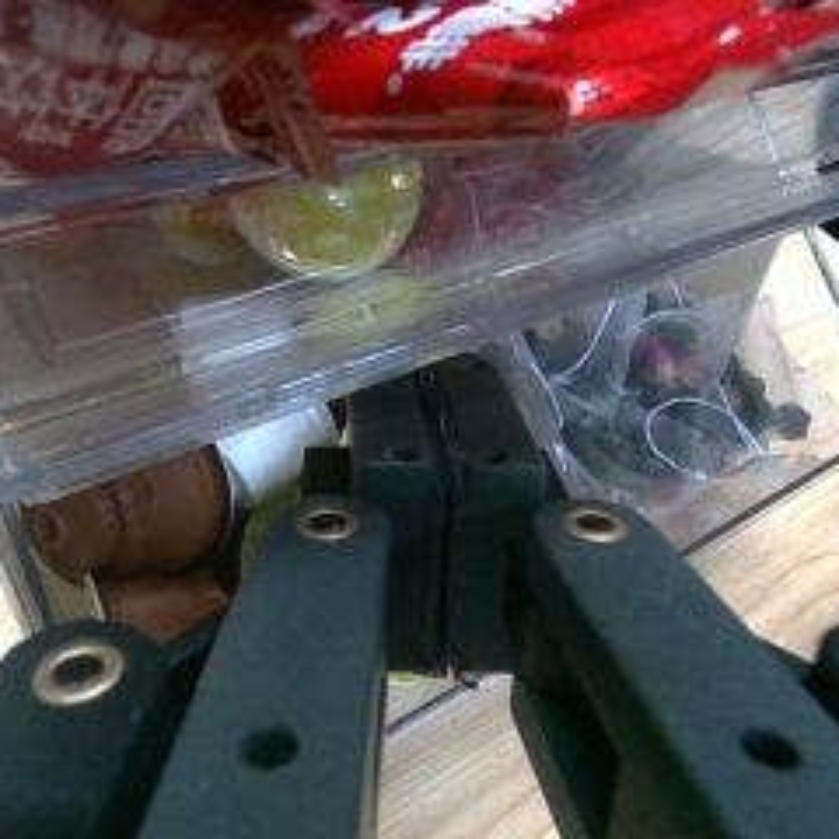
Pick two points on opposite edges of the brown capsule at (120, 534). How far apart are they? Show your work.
Physical span ~ 4.3 cm
Edge pixels: (47, 559), (229, 498)
Span in the image = sqrt((229 - 47)**2 + (559 - 498)**2) = 192 px
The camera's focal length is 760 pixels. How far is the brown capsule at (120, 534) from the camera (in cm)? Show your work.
Depth = focal length * physical span / span in the image = 760 * 4.3 / 192 = 17.0 cm
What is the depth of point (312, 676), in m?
0.06
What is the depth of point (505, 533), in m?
0.09
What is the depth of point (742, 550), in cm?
30.4
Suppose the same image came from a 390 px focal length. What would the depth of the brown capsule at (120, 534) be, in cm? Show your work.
Depth = focal length * physical span / span in the image = 390 * 4.3 / 192 = 8.7 cm
